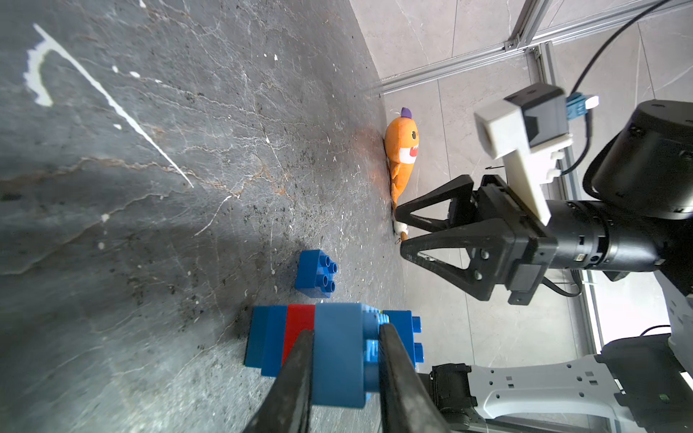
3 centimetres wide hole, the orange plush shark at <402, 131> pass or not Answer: no
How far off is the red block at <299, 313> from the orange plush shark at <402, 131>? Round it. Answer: I'd say 59 centimetres.
